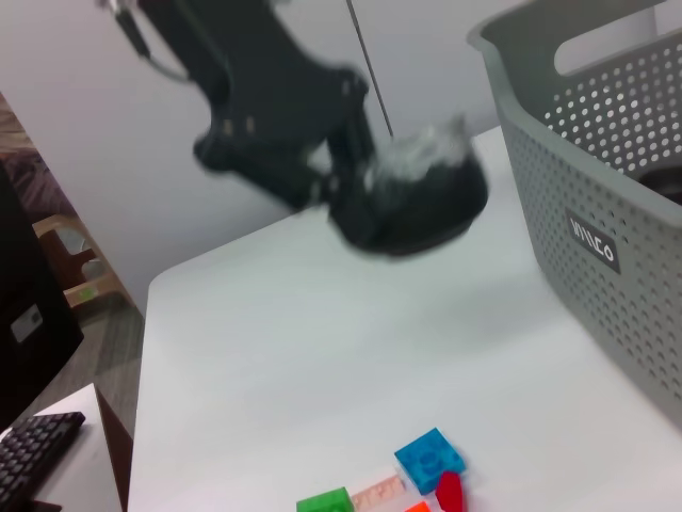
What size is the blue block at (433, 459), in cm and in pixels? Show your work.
Actual size ≈ 3.1 cm
Edge pixels: (408, 475), (452, 448)
Size in the image = √((452 - 408)² + (475 - 448)²) = 52 px
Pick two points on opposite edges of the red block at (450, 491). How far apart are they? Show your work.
Actual size ≈ 1.5 cm
Edge pixels: (435, 493), (462, 490)
Size in the image = √((462 - 435)² + (493 - 490)²) = 27 px
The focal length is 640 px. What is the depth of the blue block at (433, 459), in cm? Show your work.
Depth = focal length × actual size / size in the image = 640 × 3.1 / 52 = 38.2 cm
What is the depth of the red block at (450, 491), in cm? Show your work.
Depth = focal length × actual size / size in the image = 640 × 1.5 / 27 = 35.6 cm
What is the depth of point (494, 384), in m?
0.433
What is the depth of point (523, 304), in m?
0.490
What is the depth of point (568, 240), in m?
0.398
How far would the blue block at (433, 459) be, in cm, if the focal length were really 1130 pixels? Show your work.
Depth = focal length × actual size / size in the image = 1130 × 3.1 / 52 = 67.4 cm
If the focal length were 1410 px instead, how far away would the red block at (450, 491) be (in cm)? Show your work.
Depth = focal length × actual size / size in the image = 1410 × 1.5 / 27 = 78.3 cm
